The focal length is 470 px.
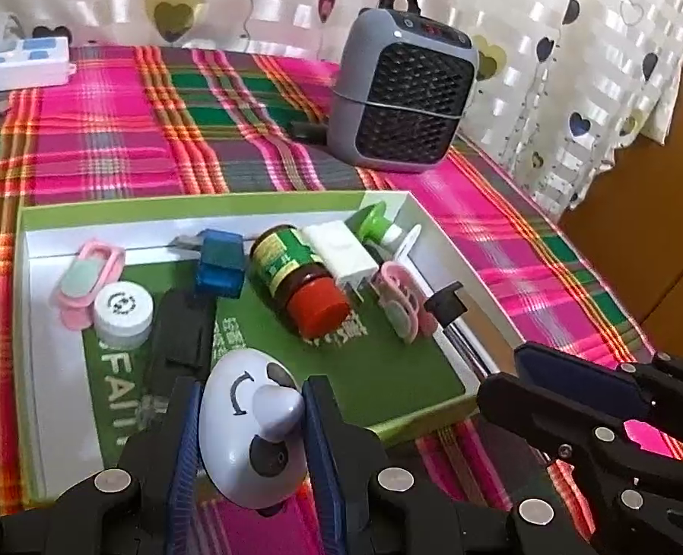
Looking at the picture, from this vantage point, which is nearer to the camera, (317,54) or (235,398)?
(235,398)

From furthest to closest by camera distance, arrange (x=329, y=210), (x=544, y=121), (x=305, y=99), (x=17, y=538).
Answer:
(x=544, y=121), (x=305, y=99), (x=329, y=210), (x=17, y=538)

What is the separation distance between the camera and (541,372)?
0.546 feet

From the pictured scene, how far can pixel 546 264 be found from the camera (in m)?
0.386

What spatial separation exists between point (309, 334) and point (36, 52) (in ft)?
1.156

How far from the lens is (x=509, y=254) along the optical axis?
37.3 centimetres

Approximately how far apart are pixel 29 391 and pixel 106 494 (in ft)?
0.379

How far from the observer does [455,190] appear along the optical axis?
1.384 feet

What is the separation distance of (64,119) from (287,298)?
238mm

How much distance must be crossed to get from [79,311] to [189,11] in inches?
16.15

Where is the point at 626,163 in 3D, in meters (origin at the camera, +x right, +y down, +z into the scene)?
(0.660, -0.245, 0.902)

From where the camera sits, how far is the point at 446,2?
538 mm

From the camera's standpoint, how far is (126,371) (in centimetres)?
18.6

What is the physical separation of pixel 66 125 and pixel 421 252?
0.278m

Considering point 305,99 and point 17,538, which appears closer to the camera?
point 17,538

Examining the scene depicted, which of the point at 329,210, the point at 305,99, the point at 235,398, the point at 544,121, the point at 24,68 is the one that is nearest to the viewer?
the point at 235,398

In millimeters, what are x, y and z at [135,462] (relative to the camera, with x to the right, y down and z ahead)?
(-38, 37, 79)

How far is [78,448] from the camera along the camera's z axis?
153 millimetres

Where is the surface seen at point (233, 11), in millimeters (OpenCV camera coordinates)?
(-113, -310, 473)

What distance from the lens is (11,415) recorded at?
0.150m

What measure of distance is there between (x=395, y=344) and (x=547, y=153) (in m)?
0.837

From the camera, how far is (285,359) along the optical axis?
0.223 meters

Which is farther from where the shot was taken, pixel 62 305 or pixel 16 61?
pixel 16 61
